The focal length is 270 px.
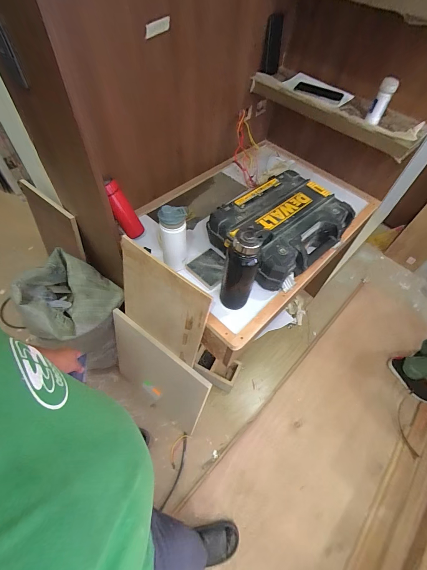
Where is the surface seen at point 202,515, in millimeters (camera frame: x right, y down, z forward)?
(-41, 893, 1063)

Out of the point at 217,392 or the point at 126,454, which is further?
the point at 217,392

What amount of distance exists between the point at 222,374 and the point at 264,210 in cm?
84.6

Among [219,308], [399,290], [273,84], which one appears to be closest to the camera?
[219,308]

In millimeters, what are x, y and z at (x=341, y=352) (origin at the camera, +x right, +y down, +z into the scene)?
(708, 372, 1514)

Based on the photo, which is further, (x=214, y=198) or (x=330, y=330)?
(x=330, y=330)

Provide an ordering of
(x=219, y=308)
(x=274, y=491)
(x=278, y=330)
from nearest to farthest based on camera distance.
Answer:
(x=219, y=308), (x=274, y=491), (x=278, y=330)

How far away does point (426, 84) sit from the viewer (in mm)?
828

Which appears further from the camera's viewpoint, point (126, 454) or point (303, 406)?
point (303, 406)

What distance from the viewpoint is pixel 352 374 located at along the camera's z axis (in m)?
1.428

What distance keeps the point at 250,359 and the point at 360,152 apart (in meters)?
1.048

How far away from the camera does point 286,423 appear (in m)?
1.262

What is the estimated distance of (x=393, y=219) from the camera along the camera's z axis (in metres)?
1.980

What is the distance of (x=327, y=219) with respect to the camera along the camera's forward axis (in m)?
0.876

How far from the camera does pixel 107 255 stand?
1.101 meters

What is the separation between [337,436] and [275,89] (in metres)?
1.450

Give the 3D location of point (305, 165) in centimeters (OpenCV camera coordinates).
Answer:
(42.4, -55.1, 126.4)

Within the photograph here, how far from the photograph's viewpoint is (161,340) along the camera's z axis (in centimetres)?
94.8

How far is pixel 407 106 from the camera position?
0.885 metres

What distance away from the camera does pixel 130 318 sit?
1002mm

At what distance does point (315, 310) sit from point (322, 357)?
0.957 feet

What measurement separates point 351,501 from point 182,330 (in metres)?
1.019

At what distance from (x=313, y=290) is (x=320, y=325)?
21.2 cm
